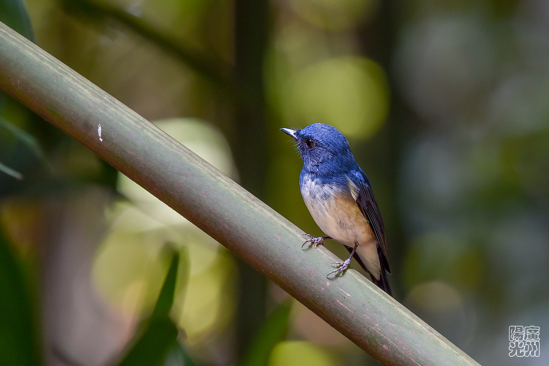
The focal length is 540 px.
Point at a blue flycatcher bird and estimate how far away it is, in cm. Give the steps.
Location: (341, 201)
Endpoints: (308, 126), (390, 294)
Span in pixels = √((390 - 308)² + (294 - 126)²) = 187 px
Actual span ≈ 10.3 cm
Distance from the camera = focal length × actual span / span in pixels = 540 × 10.3 / 187 = 29.7 cm
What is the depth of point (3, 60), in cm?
20.5
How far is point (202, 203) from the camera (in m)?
0.20
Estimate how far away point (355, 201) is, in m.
0.30
